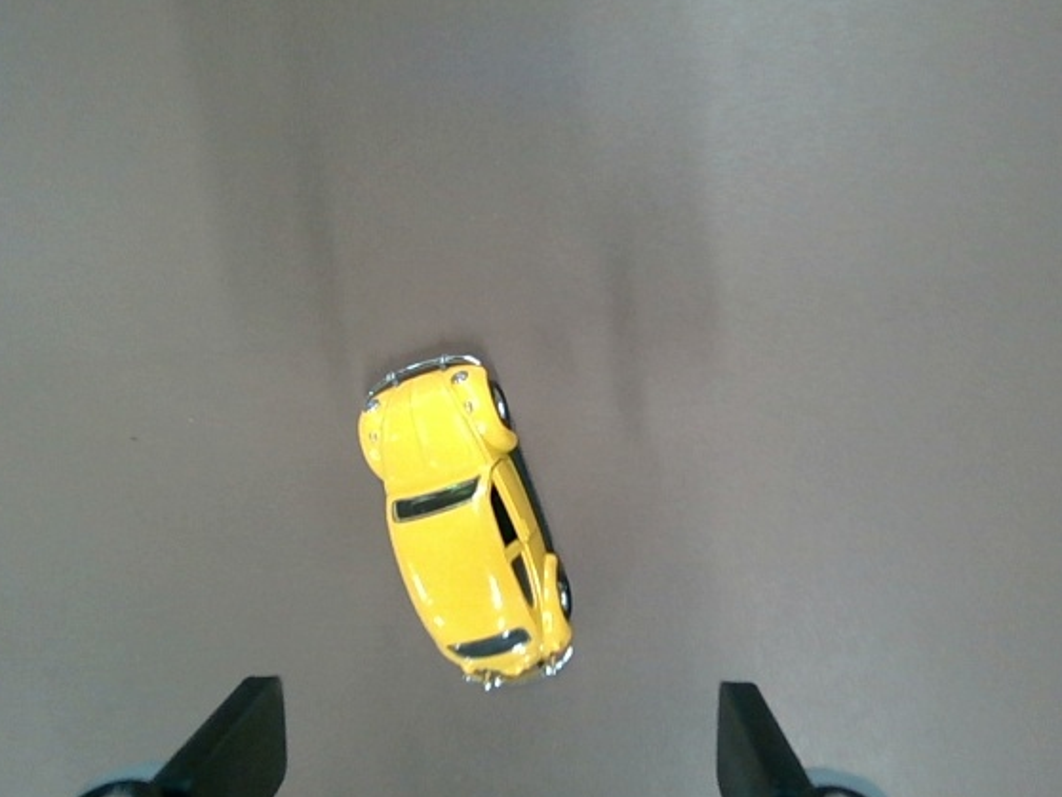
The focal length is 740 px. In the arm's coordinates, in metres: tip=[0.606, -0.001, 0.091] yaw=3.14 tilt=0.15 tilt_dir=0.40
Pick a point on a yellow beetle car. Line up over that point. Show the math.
Yellow beetle car: at (486, 583)
Spot straight below the gripper: (556, 566)
Error right in the picture: about -0.019 m
Error up in the picture: about 0.002 m
Picture right, in the arm's axes = (cos(yaw), sin(yaw)) = (cos(3.14), sin(3.14)) = (-1.000, 0.002)
Picture up, in the arm's axes = (-sin(yaw), cos(yaw)) = (-0.002, -1.000)
Move = error right * picture right + error up * picture up = -0.019 * (-1.000, 0.002) + 0.002 * (-0.002, -1.000) = (0.019, -0.002) m
New position = tip + move = (0.606, -0.001) + (0.019, -0.002) = (0.625, -0.003) m
Distance to move = sqrt(0.019^2 + (-0.002)^2) = 0.019 m
Lined up to begin with (within 0.02 m)? 0.019 < 0.02, so yes
